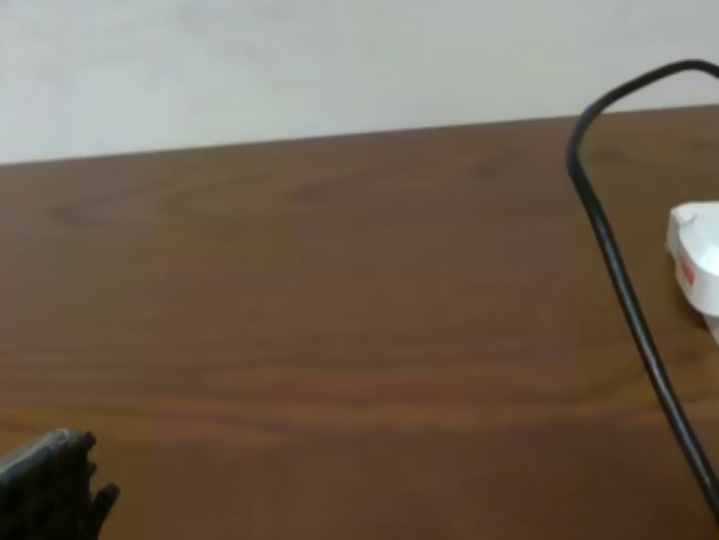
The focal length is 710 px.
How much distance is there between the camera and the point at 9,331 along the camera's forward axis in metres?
0.458

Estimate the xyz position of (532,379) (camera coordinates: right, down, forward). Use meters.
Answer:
(0.084, 0.053, 0.339)

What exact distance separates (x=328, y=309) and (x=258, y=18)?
0.924 ft

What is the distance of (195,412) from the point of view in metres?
0.365

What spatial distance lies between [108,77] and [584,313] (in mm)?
452

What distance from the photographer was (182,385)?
0.385 m

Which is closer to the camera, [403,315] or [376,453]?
[376,453]

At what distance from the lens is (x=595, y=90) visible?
57.8 centimetres

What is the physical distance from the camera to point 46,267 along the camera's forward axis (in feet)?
1.698

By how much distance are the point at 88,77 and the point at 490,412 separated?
18.39 inches

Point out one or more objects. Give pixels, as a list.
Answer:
- black cable (623, 287)

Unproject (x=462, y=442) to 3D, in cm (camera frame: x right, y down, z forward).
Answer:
(4.6, 7.7, 31.6)

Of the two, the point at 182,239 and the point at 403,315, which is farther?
the point at 182,239

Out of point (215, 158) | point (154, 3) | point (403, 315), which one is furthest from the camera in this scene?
point (215, 158)

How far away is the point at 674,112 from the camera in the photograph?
55.8 centimetres

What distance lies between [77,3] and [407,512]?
49.1cm

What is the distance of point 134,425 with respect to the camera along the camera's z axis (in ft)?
1.200

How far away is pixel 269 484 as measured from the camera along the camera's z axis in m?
0.318
